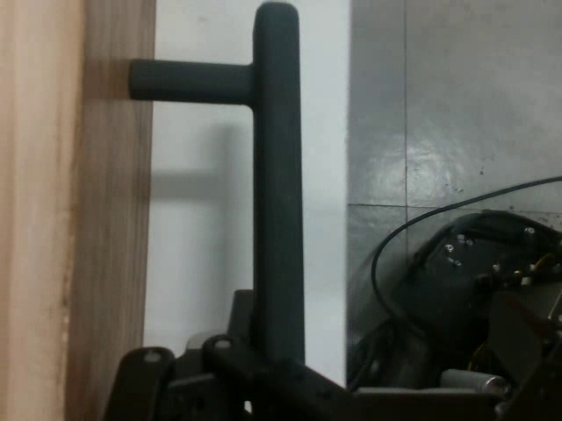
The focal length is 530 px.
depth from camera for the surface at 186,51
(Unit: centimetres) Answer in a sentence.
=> The z-distance from the camera to the surface at 186,51 is 25.5 cm.
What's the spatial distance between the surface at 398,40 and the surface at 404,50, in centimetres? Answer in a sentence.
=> The surface at 398,40 and the surface at 404,50 sit about 2.1 cm from each other.
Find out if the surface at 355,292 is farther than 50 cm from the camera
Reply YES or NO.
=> YES
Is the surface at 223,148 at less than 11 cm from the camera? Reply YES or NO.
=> NO
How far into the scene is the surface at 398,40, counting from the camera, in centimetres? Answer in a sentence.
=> Measured from the camera, the surface at 398,40 is 92.5 cm away.
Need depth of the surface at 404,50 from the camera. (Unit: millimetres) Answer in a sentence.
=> The camera is separated from the surface at 404,50 by 921 mm.
